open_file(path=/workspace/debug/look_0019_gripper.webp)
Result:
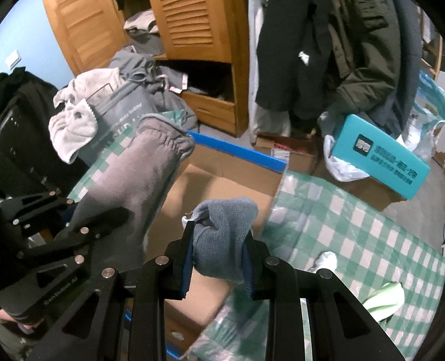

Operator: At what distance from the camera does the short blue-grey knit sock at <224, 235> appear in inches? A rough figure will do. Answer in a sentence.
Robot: Along the camera's viewing axis, the short blue-grey knit sock at <224, 235> is 4 inches out.
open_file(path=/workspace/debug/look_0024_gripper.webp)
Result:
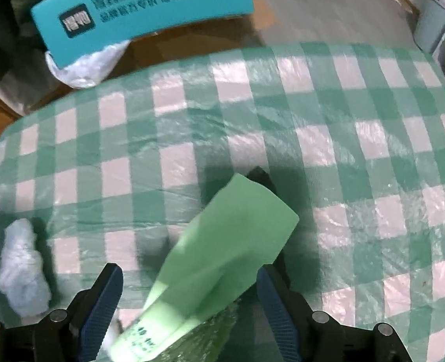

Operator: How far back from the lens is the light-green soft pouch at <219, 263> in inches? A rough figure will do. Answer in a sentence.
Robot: From where the picture was taken, the light-green soft pouch at <219, 263> is about 6 inches away.
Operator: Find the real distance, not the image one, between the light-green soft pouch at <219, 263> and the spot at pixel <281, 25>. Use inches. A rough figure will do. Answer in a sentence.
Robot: The real-world distance between the light-green soft pouch at <219, 263> and the spot at pixel <281, 25> is approximately 35 inches.
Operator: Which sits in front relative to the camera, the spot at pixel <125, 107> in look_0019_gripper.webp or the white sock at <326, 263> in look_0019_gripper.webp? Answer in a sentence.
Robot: Comparing the spot at pixel <125, 107> in look_0019_gripper.webp with the white sock at <326, 263> in look_0019_gripper.webp, the nearer to the camera is the white sock at <326, 263> in look_0019_gripper.webp.
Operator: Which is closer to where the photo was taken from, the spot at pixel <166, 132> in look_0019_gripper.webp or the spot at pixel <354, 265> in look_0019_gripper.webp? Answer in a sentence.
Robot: For the spot at pixel <166, 132> in look_0019_gripper.webp versus the spot at pixel <354, 265> in look_0019_gripper.webp, closer to the camera is the spot at pixel <166, 132> in look_0019_gripper.webp.
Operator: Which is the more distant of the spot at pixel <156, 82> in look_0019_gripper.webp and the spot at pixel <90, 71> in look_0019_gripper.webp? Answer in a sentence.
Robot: In terms of distance to the camera, between the spot at pixel <156, 82> in look_0019_gripper.webp and the spot at pixel <90, 71> in look_0019_gripper.webp the larger belongs to the spot at pixel <156, 82> in look_0019_gripper.webp.
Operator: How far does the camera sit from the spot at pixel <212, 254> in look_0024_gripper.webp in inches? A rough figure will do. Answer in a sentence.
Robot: The depth of the spot at pixel <212, 254> in look_0024_gripper.webp is 6 inches.
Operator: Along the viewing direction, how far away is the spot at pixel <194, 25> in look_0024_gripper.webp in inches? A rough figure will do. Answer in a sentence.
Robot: Seen from the camera, the spot at pixel <194, 25> in look_0024_gripper.webp lies at a depth of 14 inches.
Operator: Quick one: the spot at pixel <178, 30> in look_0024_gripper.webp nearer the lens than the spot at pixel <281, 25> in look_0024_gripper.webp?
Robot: Yep.
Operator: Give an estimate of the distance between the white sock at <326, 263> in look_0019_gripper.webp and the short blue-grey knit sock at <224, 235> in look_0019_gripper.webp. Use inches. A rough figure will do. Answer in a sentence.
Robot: distance from the white sock at <326, 263> in look_0019_gripper.webp to the short blue-grey knit sock at <224, 235> in look_0019_gripper.webp is roughly 9 inches
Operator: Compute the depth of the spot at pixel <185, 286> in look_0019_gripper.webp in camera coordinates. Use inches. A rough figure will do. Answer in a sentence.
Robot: From where the picture was taken, the spot at pixel <185, 286> in look_0019_gripper.webp is about 3 inches away.
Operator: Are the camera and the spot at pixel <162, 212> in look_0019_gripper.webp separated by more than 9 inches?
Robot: Yep.
